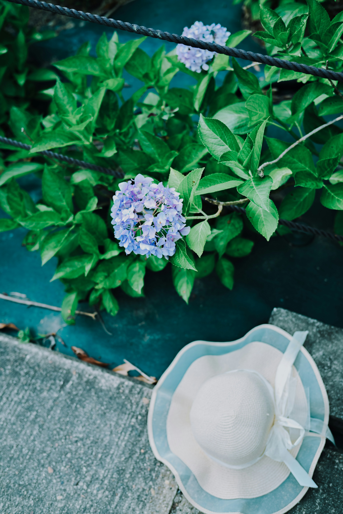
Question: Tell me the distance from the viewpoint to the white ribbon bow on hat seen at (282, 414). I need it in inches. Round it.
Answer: Estimated at 38 inches.

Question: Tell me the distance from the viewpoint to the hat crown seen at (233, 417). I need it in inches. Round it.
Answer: Estimated at 35 inches.

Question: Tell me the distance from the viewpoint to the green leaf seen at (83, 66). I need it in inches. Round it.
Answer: Estimated at 42 inches.

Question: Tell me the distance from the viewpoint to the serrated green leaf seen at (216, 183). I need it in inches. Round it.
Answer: Estimated at 33 inches.

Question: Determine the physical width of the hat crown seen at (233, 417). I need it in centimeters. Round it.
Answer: Approximately 16 centimeters.

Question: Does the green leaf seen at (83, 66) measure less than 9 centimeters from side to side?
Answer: yep

